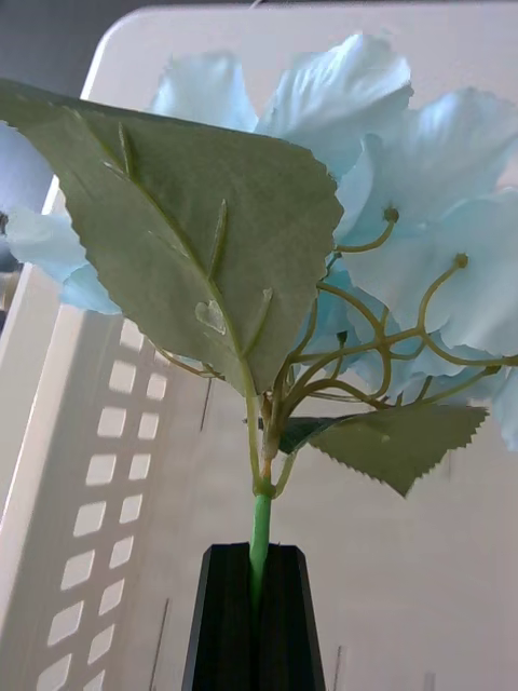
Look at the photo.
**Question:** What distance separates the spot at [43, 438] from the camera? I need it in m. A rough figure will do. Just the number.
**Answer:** 0.19

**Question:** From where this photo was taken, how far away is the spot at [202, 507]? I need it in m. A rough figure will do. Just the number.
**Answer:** 0.27

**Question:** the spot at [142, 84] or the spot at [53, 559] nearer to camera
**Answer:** spot at [53, 559]

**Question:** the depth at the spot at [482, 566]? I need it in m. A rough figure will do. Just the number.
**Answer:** 0.24

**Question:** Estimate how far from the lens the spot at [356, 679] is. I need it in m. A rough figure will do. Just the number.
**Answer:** 0.24

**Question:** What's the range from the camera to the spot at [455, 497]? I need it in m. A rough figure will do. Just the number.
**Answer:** 0.25

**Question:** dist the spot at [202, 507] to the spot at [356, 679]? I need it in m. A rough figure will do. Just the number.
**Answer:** 0.13

